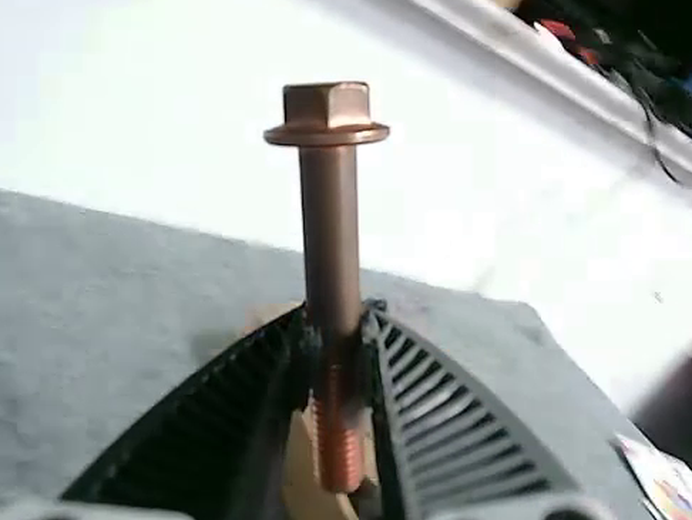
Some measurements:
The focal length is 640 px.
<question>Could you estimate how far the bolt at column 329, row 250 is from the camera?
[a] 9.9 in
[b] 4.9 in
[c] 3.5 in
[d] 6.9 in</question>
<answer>[b]</answer>
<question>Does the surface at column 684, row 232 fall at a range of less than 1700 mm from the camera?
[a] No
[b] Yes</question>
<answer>[b]</answer>
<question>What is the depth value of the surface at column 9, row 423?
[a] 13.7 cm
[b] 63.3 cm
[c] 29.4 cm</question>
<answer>[c]</answer>
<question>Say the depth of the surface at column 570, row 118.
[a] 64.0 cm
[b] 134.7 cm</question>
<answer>[a]</answer>
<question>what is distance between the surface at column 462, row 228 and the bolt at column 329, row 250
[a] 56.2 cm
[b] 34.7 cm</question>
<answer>[a]</answer>
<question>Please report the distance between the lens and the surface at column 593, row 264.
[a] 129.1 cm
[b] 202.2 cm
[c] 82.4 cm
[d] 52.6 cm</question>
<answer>[c]</answer>
